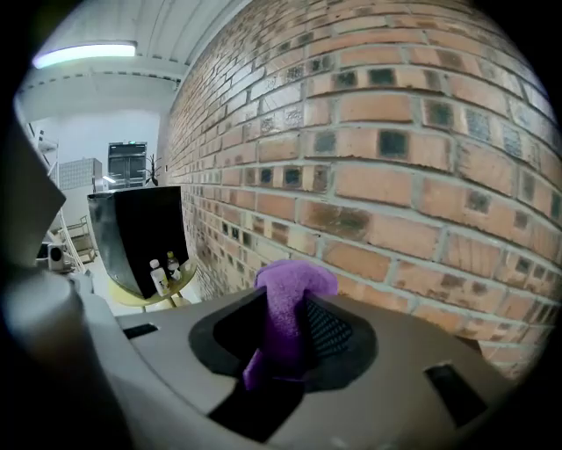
Tell me by how much the spot at (x=176, y=173) is farther from the camera than the spot at (x=385, y=156). Measure in meters. 0.815
I'm checking: the spot at (x=404, y=256) further than 0.068 meters from the camera? Return a boolean. true
What's nearer the camera in this picture, the spot at (x=234, y=143) or the spot at (x=390, y=266)? spot at (x=390, y=266)
At what distance from the camera does the spot at (x=359, y=206) appear? Measure in meters. 0.185
please estimate depth for the spot at (x=232, y=115)
Measure in meters. 0.344
